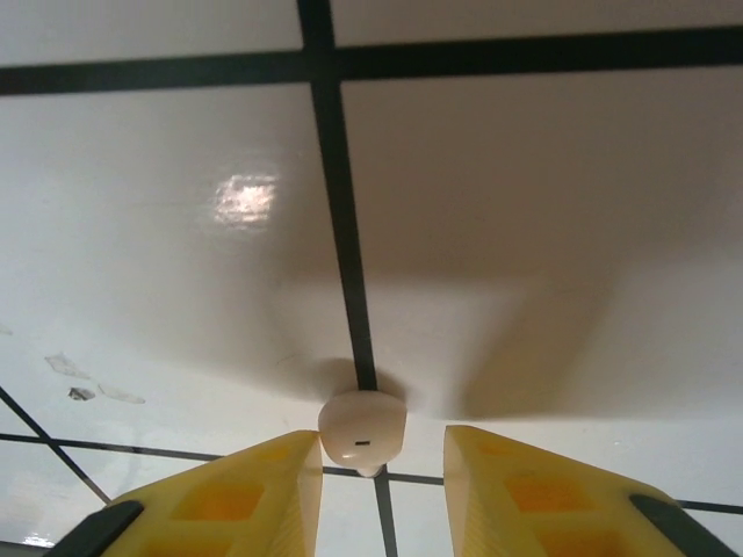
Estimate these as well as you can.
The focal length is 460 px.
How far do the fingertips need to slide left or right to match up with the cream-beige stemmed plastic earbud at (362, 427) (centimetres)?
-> left 0.4 centimeters
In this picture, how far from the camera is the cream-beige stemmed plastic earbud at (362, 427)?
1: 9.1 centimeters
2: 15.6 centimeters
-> 1
